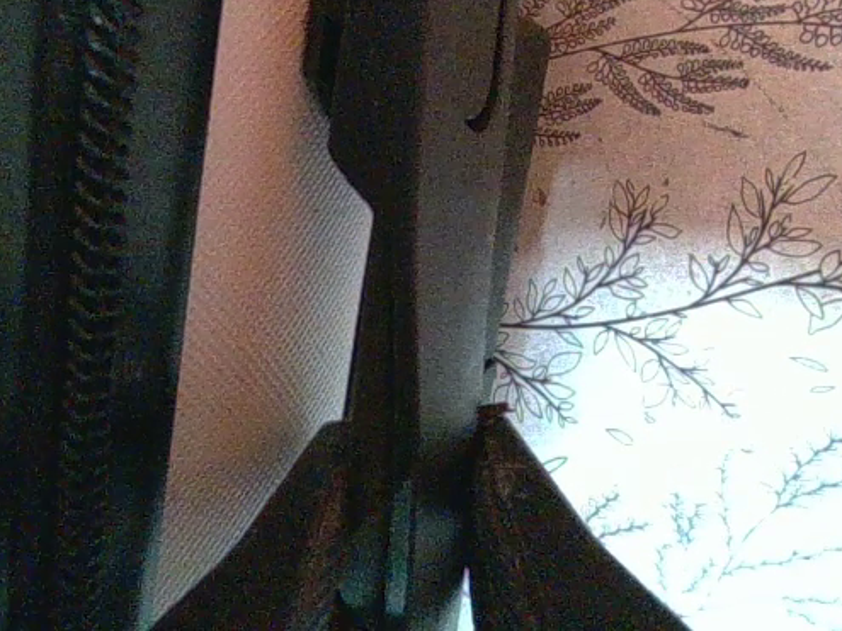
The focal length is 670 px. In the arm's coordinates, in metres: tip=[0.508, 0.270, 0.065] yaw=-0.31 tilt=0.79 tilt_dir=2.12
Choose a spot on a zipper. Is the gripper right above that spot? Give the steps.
Zipper: pixel (106, 155)
Spot straight below the gripper: (565, 382)
Gap right in the picture ≈ -0.004 m
Gap up in the picture ≈ 0.040 m
Picture right, in the arm's axes = (cos(yaw), sin(yaw)) = (cos(-0.31), sin(-0.31)) = (0.952, -0.305)
Picture up, in the arm's axes = (-sin(yaw), cos(yaw)) = (0.305, 0.952)
Move = gap right · picture right + gap up · picture up = -0.004 · (0.952, -0.305) + 0.040 · (0.305, 0.952) = (0.008, 0.039) m
Goal = tip + move = (0.508, 0.270) + (0.008, 0.039) = (0.516, 0.309) m
Distance to move = √(0.008² + 0.039²) = 0.040 m
Lined up (within 0.02 m)? 0.040 ≥ 0.02, so no
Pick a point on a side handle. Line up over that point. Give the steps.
Side handle: pixel (439, 70)
Spot straight below the gripper: (565, 382)
Gap right in the picture ≈ 0.019 m, after correcting for the viewing angle (in raw pixels, the point is left of the landing spot)
Gap up in the picture ≈ 0.048 m
Picture right, in the arm's axes = (cos(yaw), sin(yaw)) = (cos(-0.31), sin(-0.31)) = (0.952, -0.305)
Picture up, in the arm's axes = (-sin(yaw), cos(yaw)) = (0.305, 0.952)
Move = gap right · picture right + gap up · picture up = 0.019 · (0.952, -0.305) + 0.048 · (0.305, 0.952) = (0.033, 0.040) m
Goal = tip + move = (0.508, 0.270) + (0.033, 0.040) = (0.541, 0.310) m
Distance to move = √(0.033² + 0.040²) = 0.052 m
Lined up already (within 0.02 m)? 0.052 ≥ 0.02, so no
